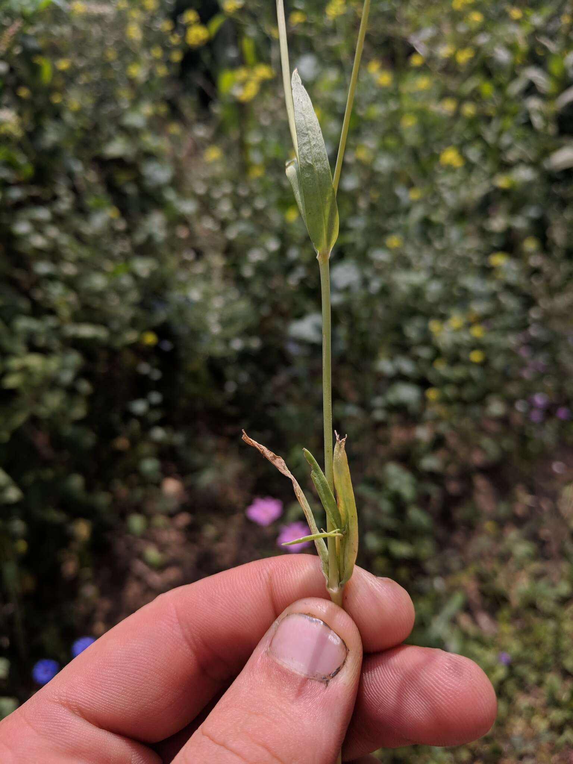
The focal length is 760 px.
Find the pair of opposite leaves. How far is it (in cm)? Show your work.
Position in the image: (312, 175)
Edges: (296, 69), (325, 256)
Apparent size = √((325 - 296)² + (256 - 69)²) = 189 px
Actual size ≈ 3.6 cm
Depth = focal length · actual size / apparent size = 760 · 3.6 / 189 = 14.5 cm
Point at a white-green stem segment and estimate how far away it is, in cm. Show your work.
Position in the image: (327, 414)
Edges: (324, 255), (333, 600)
Apparent size = √((333 - 324)² + (600 - 255)²) = 345 px
Actual size ≈ 6.9 cm
Depth = focal length · actual size / apparent size = 760 · 6.9 / 345 = 15.2 cm
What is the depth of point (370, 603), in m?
0.183
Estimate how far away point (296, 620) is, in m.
0.172
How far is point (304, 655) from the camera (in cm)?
16.8
